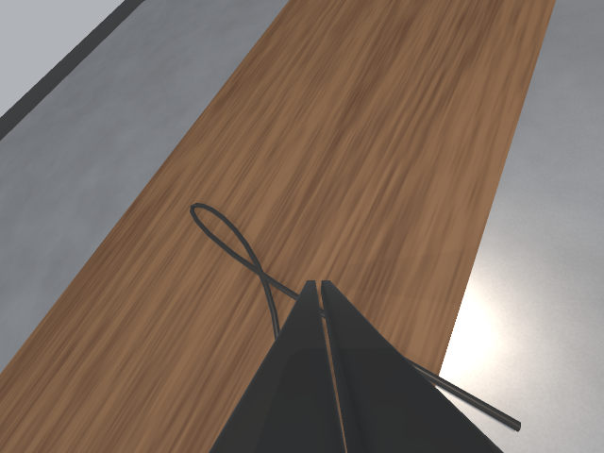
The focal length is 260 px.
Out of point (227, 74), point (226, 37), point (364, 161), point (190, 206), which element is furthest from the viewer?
point (226, 37)

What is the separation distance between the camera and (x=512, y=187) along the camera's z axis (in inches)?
5.07

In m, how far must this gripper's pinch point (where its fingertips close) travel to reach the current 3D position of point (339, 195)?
0.059

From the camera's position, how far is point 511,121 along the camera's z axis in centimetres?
14.4

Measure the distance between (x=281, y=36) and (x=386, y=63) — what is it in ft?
0.436

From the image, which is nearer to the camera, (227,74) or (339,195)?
(339,195)

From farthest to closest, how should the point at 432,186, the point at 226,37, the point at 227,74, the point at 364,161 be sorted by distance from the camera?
1. the point at 226,37
2. the point at 227,74
3. the point at 364,161
4. the point at 432,186

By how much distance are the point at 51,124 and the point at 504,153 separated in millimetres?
533

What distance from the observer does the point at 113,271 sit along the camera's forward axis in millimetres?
193

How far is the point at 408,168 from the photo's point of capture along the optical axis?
15.2 centimetres

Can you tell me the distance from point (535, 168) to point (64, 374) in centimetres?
29.5

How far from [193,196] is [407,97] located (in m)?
0.169

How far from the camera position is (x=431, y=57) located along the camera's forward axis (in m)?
0.186

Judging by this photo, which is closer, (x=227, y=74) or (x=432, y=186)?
(x=432, y=186)

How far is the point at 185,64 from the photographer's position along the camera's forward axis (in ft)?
1.039

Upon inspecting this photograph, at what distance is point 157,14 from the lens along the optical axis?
1.457ft

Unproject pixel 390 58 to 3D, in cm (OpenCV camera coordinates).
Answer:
(6.8, -12.9, 20.0)

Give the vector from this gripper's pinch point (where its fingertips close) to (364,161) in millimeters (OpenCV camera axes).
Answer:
(32, -70, 37)

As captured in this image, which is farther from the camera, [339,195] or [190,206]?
[190,206]

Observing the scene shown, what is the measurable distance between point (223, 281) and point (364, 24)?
24.8 centimetres

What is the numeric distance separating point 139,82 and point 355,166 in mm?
335

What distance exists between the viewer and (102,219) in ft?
0.749

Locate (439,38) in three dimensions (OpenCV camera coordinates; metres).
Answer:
(0.101, -0.139, 0.192)

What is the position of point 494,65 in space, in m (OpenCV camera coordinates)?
(0.121, -0.102, 0.165)

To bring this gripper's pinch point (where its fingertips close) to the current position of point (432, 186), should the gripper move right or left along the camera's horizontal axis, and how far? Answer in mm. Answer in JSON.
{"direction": "right", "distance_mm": 63}

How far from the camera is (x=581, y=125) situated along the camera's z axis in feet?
0.431
